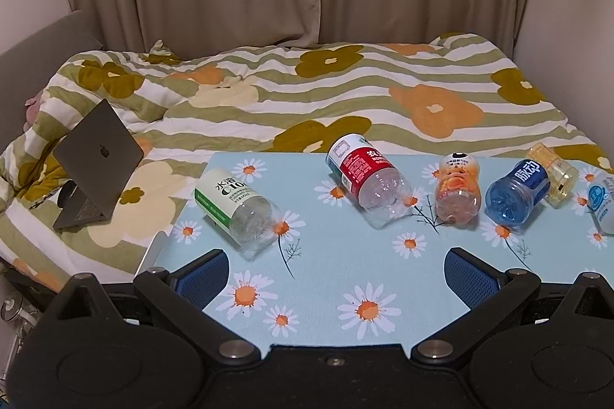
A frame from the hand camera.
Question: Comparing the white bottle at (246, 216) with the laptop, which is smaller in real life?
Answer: The white bottle

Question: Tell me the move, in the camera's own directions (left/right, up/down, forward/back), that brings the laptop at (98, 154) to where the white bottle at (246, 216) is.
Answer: 48 centimeters to the right, 10 centimeters down, 31 centimeters back

